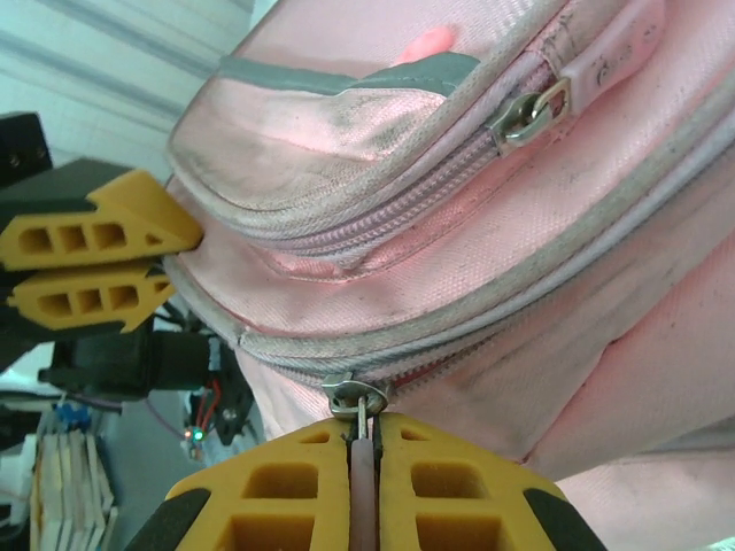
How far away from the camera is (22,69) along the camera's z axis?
559 millimetres

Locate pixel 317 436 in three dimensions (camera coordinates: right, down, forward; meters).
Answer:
(-0.009, 0.029, 0.081)

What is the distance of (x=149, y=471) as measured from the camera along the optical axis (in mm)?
612

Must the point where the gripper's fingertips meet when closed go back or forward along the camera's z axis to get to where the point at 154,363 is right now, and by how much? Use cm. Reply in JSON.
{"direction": "forward", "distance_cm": 33.5}

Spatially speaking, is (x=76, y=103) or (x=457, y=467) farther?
(x=76, y=103)

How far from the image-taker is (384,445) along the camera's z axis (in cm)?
7.6

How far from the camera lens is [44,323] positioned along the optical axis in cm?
15.0

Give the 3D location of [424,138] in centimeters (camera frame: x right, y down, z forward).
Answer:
(1.0, -2.6, 8.6)

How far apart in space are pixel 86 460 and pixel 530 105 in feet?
3.007

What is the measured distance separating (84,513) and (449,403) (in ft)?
2.588

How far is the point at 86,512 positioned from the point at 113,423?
163mm

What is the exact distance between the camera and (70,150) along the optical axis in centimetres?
61.9

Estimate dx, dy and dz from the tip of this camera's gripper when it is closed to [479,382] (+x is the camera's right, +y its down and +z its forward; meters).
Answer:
(0.023, -0.012, 0.006)

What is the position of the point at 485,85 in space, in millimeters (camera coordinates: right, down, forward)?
(22, -35, 83)

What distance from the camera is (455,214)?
95 mm

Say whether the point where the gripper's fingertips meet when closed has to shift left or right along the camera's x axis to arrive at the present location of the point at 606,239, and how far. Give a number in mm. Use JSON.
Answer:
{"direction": "right", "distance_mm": 44}

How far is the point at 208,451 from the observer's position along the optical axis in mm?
476

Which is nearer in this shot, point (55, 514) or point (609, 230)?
point (609, 230)

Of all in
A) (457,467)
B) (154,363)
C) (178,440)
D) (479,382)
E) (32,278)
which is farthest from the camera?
(178,440)

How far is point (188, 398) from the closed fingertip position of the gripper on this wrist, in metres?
0.466

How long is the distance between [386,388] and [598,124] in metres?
0.069

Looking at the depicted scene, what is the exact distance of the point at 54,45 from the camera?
0.565 meters

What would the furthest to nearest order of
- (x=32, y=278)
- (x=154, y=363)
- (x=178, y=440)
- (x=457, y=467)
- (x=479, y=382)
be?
(x=178, y=440), (x=154, y=363), (x=32, y=278), (x=479, y=382), (x=457, y=467)

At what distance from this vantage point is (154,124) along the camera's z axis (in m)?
0.660

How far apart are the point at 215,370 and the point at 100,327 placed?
1.086 ft

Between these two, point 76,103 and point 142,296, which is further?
point 76,103

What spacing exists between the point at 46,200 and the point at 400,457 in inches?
5.01
